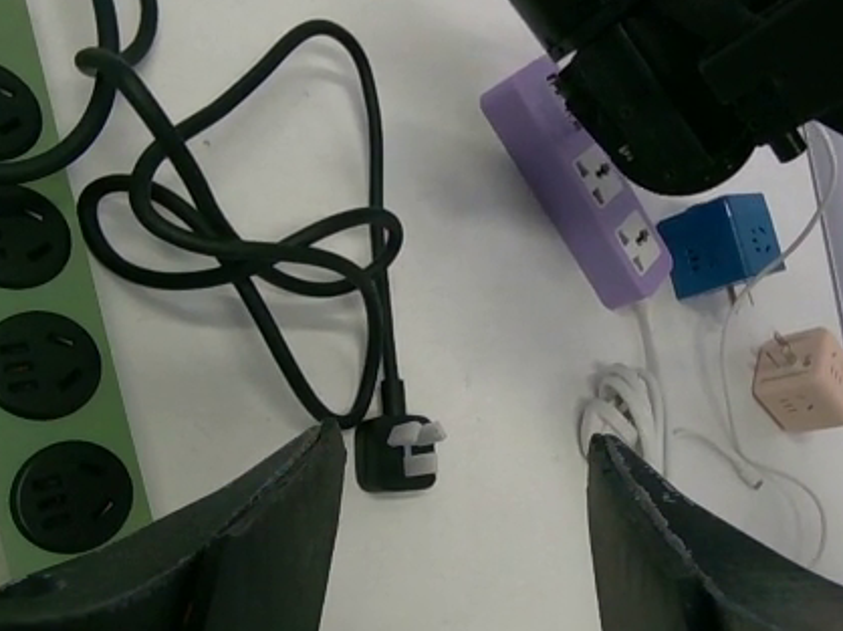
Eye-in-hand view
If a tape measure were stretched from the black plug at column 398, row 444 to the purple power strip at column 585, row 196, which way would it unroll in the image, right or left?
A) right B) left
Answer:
A) right
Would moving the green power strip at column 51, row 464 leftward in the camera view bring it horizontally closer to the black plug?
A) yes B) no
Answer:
B) no
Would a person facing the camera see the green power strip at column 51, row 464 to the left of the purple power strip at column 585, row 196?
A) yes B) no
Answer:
B) no
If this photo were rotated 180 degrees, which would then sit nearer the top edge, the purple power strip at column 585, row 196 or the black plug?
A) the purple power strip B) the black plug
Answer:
B) the black plug
